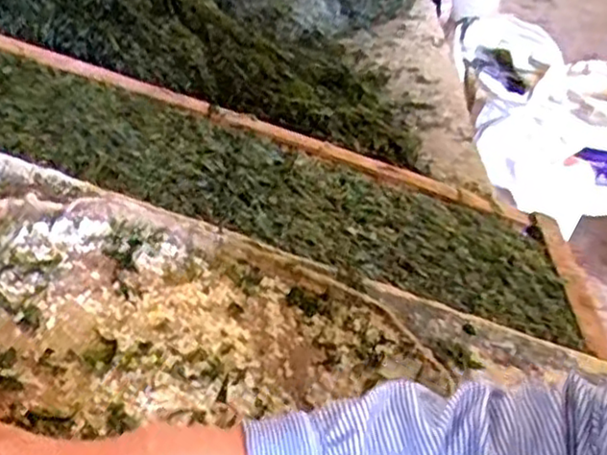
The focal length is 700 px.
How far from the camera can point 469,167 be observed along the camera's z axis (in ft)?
3.52

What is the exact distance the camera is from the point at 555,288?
790 millimetres

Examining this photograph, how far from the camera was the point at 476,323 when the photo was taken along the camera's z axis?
2.054 ft

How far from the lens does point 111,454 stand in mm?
294

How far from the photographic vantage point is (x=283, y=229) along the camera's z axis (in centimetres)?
65.8

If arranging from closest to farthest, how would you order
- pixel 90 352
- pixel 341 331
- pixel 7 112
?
pixel 90 352 < pixel 341 331 < pixel 7 112

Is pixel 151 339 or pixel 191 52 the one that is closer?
pixel 151 339

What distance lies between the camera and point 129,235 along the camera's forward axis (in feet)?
1.72

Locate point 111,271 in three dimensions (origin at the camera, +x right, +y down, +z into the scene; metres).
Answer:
(-0.139, 0.032, 0.497)

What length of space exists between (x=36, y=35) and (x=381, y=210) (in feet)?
1.82

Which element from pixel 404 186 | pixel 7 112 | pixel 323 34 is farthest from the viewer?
pixel 323 34

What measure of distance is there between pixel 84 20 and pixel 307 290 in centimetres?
64.9

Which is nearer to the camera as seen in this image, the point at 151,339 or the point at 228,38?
the point at 151,339

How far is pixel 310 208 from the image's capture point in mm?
720

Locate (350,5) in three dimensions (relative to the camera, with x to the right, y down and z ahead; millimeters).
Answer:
(106, -513, 1638)

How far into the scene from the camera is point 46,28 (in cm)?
96.5

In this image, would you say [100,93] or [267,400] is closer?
[267,400]

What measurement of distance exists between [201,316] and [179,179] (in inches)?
8.35

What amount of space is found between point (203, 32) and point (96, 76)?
1.027ft

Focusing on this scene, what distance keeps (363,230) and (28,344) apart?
0.38 m

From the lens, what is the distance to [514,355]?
0.61 m

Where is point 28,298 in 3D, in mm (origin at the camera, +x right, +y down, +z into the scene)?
(-181, 47, 449)

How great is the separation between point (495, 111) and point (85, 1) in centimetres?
107.2
